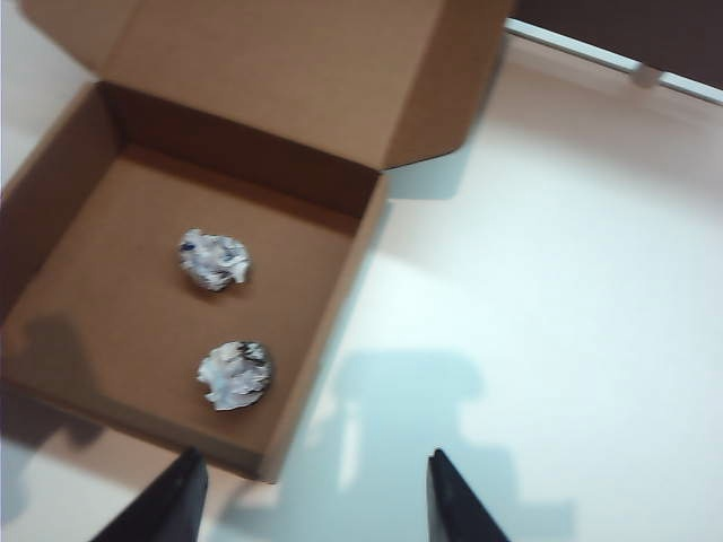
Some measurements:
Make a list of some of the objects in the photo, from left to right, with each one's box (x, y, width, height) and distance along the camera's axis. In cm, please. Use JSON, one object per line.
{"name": "brown cardboard box", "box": [0, 0, 509, 481], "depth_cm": 32.1}
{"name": "crumpled paper ball", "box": [178, 228, 73, 63], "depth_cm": 31.7}
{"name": "crumpled paper ball", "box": [198, 341, 74, 70], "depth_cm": 29.5}

